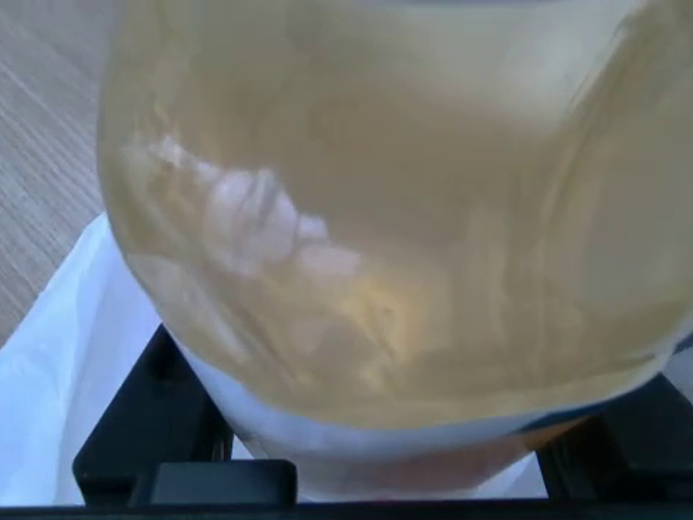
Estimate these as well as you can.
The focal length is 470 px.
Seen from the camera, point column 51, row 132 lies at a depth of two hundred eighty millimetres.
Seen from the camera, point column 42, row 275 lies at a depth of two hundred thirty-two millimetres.
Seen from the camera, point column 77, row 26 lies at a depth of three hundred thirty-two millimetres.
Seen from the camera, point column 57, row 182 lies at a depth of two hundred sixty millimetres.
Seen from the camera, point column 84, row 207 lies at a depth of two hundred fifty-one millimetres.
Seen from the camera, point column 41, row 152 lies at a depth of two hundred seventy-three millimetres.
